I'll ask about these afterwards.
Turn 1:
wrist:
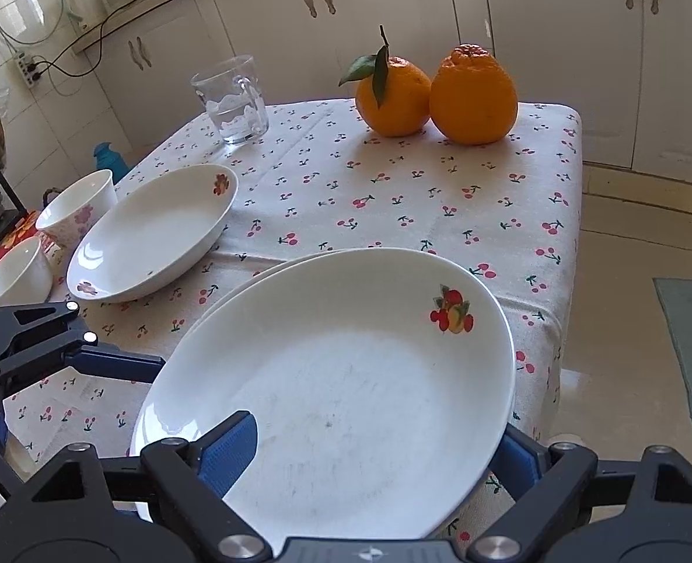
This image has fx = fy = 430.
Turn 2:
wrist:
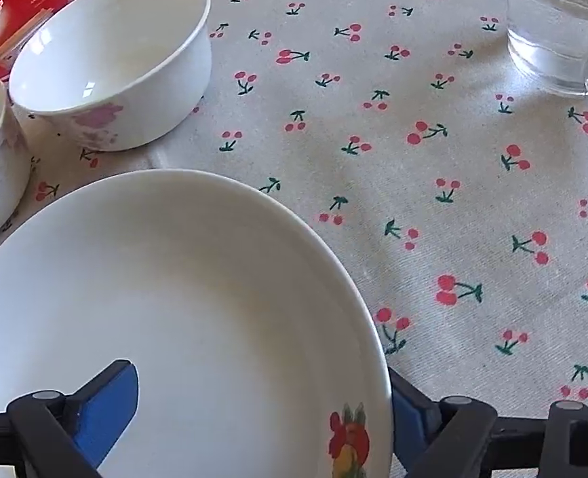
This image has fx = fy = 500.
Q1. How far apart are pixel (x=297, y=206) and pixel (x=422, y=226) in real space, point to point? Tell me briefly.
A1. Around 53 mm, point to point.

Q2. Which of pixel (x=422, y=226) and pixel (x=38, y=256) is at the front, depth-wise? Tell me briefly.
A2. I'd say pixel (x=38, y=256).

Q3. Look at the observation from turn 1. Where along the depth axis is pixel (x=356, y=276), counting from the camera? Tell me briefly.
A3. Looks like 200 mm.

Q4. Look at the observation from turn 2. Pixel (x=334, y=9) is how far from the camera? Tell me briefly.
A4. Estimated at 273 mm.

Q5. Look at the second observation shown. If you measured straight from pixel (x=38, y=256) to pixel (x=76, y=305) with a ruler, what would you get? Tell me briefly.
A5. I get 23 mm.

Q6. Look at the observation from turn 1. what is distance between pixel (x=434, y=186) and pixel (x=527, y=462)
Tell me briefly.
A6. About 279 mm, straight-line.

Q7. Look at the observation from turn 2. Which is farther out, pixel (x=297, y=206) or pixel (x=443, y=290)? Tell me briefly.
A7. The more distant is pixel (x=297, y=206).

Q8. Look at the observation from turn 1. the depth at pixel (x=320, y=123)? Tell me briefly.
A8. Looks like 487 mm.

